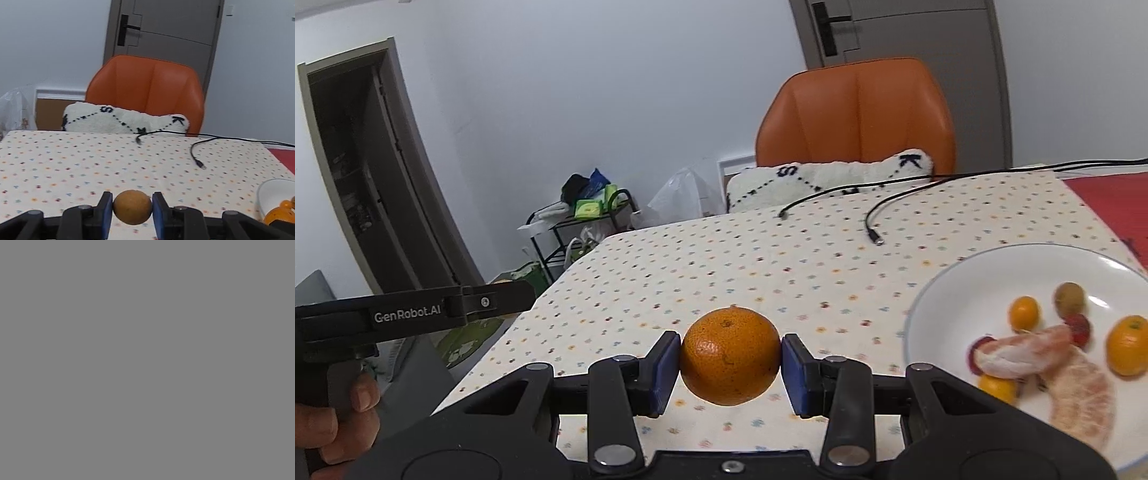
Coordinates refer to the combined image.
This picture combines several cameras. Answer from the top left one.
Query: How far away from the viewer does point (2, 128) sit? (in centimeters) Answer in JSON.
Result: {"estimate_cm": 135.6}
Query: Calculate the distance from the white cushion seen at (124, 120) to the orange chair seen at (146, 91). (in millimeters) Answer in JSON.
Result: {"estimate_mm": 189}
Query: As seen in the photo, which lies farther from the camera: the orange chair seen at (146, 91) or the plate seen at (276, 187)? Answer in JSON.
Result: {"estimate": "orange chair"}
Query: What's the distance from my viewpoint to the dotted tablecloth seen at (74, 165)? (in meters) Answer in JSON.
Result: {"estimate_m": 0.404}
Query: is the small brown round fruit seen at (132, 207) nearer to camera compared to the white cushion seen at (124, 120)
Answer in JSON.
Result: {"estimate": true}
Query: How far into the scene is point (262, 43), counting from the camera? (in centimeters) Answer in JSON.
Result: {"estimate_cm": 127.7}
